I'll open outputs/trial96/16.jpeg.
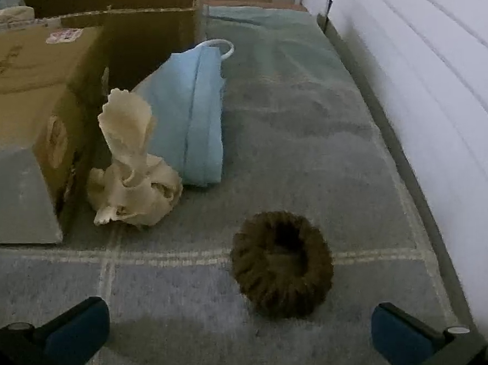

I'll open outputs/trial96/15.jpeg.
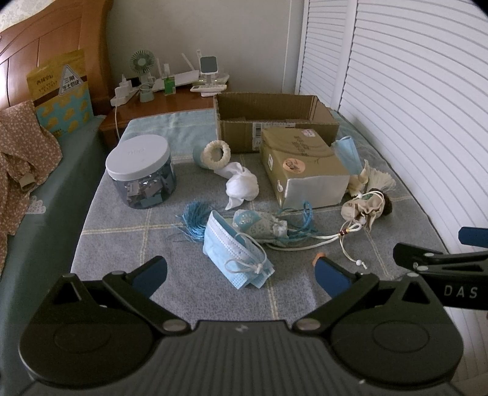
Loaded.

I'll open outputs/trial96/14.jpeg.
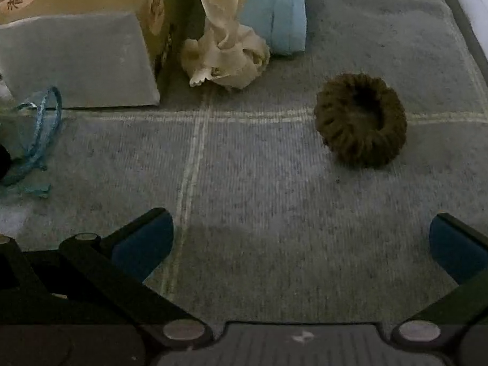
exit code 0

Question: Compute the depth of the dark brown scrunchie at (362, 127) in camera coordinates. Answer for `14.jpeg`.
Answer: 16.4 cm.

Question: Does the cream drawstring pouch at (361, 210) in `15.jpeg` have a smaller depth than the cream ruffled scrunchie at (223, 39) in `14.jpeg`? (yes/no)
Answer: No.

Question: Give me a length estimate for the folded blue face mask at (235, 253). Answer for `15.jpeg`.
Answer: 8.9 cm.

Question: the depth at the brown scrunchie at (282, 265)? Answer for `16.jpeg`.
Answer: 15.7 cm.

